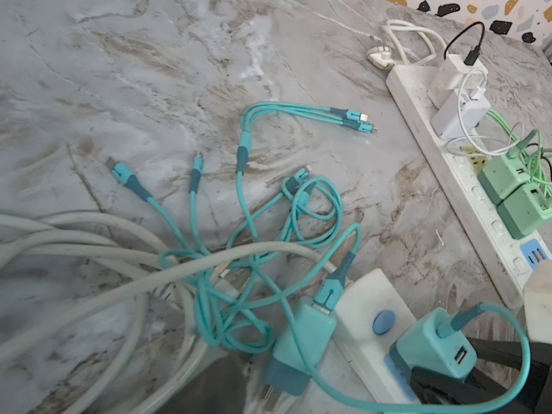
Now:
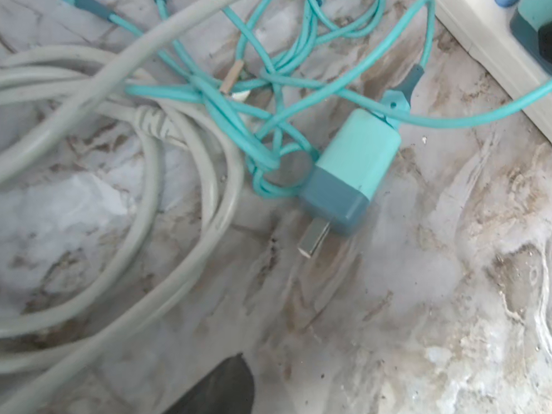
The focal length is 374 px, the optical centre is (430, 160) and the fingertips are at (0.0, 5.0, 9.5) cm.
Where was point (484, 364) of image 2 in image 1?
out of view
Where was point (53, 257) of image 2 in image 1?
[82, 355]
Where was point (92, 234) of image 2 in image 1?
[117, 341]
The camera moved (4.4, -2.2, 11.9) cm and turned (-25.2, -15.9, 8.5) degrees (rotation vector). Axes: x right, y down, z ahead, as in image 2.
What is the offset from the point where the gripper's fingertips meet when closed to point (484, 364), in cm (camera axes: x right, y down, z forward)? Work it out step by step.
Match in image 1: out of view, so can't triangulate
Depth ~ 18.5 cm
Right of the camera ~ 2.7 cm
Down from the camera ~ 9.4 cm
From the fingertips = (right, down, depth) - fingertips = (2.7, 9.4, 18.5) - (0.0, 5.0, 9.5) = (2.7, 4.4, 9.0) cm
Between the fingers? no
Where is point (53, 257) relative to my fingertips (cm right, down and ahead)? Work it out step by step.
Match in image 1: (82, 355)
Lens distortion: small
Without the rotation = (82, 355) rotated by (25.2, 15.9, -8.5) degrees = (278, 189)
Disparity in x = 278 - 53 = 225 px
Pixels from centre = 278 - 430 = -152 px
Depth = (focal length * move right - pixels from centre * move ahead) / disparity = (374 * 4.4 - (-152) * 11.9) / 225 = (1645.6 - (-1808.8)) / 225 = 3454.4 / 225 = 15.4 cm
Right of the camera ~ -15.6 cm
Down from the camera ~ 3.7 cm
From the fingertips = (right, down, depth) - fingertips = (-15.6, 3.7, 15.4) - (0.0, 5.0, 9.5) = (-15.6, -1.3, 5.9) cm
Between the fingers? no
